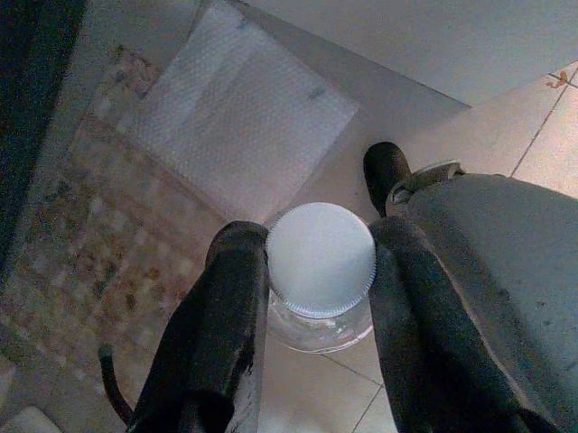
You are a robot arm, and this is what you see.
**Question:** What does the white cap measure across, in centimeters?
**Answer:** 2.5

